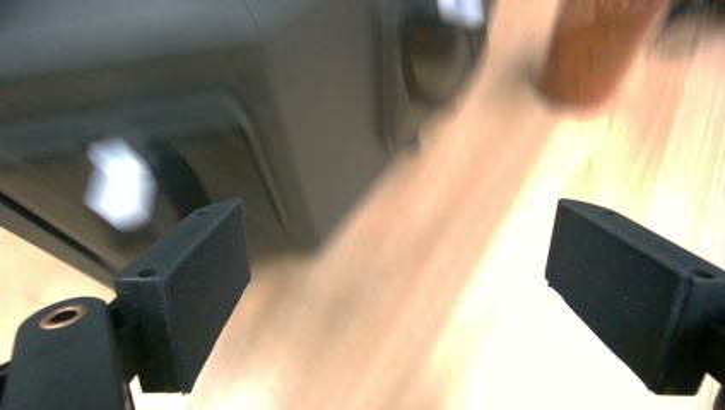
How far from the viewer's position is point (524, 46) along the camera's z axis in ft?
0.958

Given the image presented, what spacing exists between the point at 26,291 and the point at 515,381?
25.6 cm

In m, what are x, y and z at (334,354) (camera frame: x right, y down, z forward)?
(-0.013, 0.071, 0.175)

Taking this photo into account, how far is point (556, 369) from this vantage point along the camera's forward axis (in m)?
0.162

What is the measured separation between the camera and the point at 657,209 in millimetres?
200

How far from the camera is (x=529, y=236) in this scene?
0.652 ft

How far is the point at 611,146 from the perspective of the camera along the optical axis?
0.749 feet

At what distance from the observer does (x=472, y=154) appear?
0.768 ft

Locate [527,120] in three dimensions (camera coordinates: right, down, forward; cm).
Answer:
(11.0, -5.7, 24.6)

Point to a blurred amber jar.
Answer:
(601, 52)

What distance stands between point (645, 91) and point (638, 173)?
0.078 meters

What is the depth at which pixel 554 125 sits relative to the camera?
24.2cm

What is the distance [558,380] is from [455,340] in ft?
0.148

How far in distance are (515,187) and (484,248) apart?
0.153 feet

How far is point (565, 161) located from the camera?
225 mm

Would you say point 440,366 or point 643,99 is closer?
point 440,366

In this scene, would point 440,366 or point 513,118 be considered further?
point 513,118
